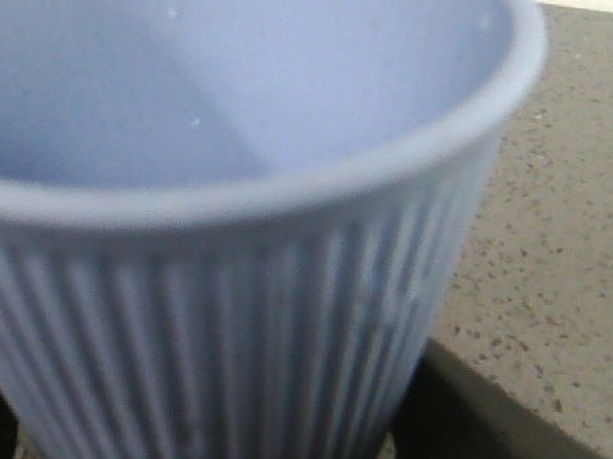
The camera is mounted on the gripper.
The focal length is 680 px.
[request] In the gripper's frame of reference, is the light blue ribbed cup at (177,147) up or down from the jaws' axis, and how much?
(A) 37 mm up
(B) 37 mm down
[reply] A
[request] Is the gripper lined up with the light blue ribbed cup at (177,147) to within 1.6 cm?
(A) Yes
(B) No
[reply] B
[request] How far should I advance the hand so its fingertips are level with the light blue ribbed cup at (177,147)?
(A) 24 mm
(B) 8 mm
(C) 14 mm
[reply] A
